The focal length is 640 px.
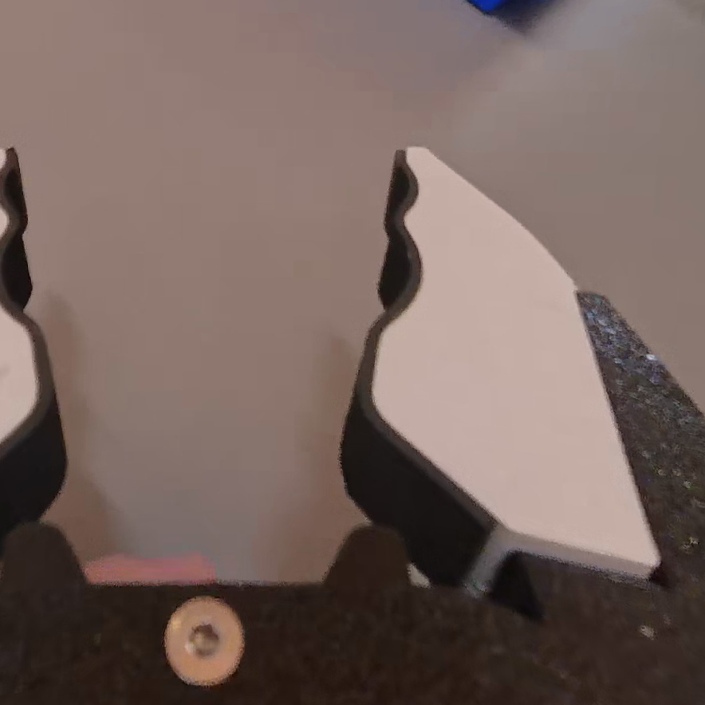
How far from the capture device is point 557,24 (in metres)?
0.393

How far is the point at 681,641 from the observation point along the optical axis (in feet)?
0.218

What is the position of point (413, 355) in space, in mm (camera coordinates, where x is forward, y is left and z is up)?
(84, -6, 1)

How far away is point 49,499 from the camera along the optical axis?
0.077 meters

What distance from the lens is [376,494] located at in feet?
0.267

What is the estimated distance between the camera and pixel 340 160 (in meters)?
0.262

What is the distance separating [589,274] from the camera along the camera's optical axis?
0.304 m

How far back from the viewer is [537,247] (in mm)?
102

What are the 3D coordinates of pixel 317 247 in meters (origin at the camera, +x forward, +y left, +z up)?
(0.238, 0.014, 0.040)

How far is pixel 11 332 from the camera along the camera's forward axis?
7.5 centimetres

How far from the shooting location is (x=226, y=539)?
18.6 centimetres
